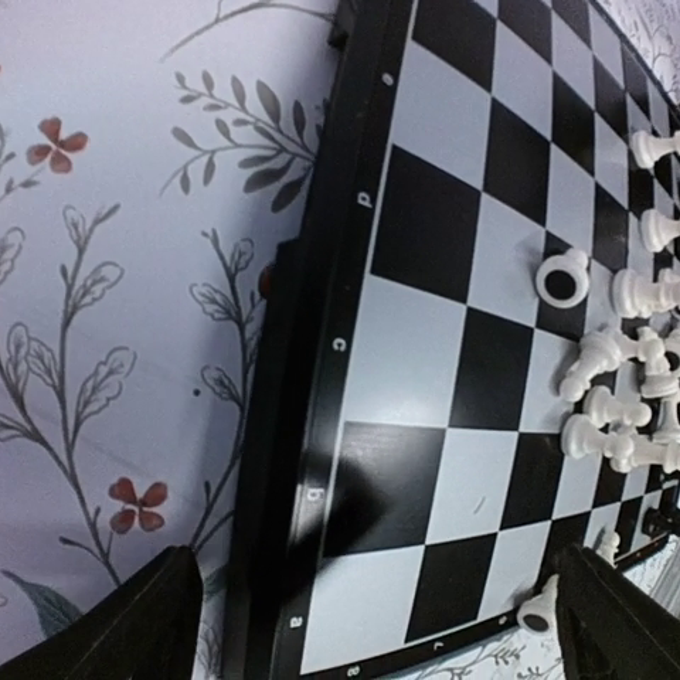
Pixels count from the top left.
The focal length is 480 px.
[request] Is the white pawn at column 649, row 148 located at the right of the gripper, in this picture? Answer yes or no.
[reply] yes
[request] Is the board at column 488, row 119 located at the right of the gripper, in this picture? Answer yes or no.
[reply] yes
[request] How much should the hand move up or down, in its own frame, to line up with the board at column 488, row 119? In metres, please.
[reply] Shift 0.088m up.
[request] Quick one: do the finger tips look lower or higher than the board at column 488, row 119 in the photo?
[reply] The finger tips are lower in the photo.
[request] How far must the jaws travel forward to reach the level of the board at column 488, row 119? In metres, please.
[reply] Estimated 0.085m.
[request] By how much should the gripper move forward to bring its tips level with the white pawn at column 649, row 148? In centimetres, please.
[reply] 16.1cm ahead.
